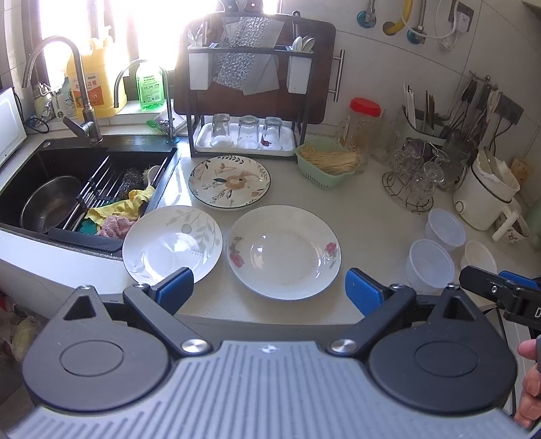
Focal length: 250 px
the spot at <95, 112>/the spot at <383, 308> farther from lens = the spot at <95, 112>
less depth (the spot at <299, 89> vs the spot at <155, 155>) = the spot at <299, 89>
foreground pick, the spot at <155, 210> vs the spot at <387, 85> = the spot at <155, 210>
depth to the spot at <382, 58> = 571 mm
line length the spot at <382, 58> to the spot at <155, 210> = 704 mm
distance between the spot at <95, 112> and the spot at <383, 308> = 951 mm
